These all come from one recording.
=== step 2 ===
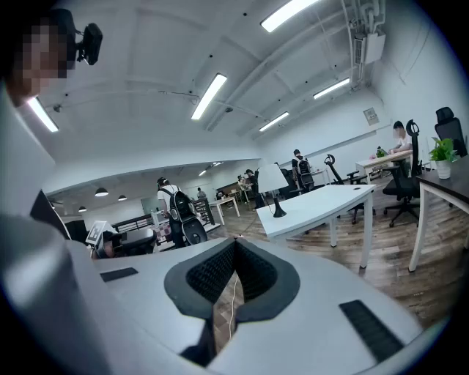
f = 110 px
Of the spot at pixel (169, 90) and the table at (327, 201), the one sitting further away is the spot at pixel (169, 90).
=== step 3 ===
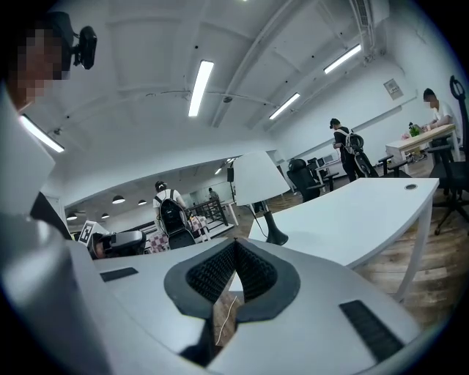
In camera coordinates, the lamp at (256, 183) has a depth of 38 cm.
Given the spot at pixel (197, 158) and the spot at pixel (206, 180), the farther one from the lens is the spot at pixel (206, 180).
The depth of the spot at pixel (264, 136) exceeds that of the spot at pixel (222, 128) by 89 cm.
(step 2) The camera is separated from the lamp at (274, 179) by 72 cm.
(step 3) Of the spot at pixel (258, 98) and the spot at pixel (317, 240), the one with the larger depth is the spot at pixel (258, 98).
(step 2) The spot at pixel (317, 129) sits 347 cm from the camera.
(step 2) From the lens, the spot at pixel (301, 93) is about 265 cm away.
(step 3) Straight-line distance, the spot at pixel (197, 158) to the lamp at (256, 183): 334 cm.
